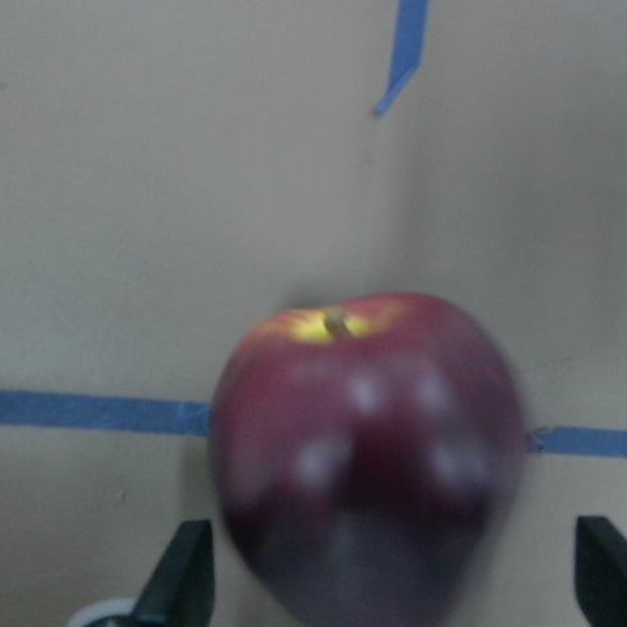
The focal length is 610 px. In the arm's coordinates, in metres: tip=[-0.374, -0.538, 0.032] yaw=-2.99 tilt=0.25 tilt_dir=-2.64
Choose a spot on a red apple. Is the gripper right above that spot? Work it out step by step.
Red apple: pixel (367, 436)
Going straight down, the gripper lands at: (390, 533)
Error right in the image ≈ -0.008 m
Error up in the image ≈ 0.029 m
Image right, in the arm's axes = (cos(yaw), sin(yaw)) = (cos(-2.99), sin(-2.99)) = (-0.989, -0.151)
Image up, in the arm's axes = (-sin(yaw), cos(yaw)) = (0.151, -0.989)
Move = error right × image right + error up × image up = -0.008 × (-0.989, -0.151) + 0.029 × (0.151, -0.989) = (0.012, -0.027) m
New position = tip + move = (-0.374, -0.538) + (0.012, -0.027) = (-0.362, -0.565) m
Distance to move = √(0.012² + (-0.027)²) = 0.030 m
Lined up (within 0.02 m)? 0.030 ≥ 0.02, so no
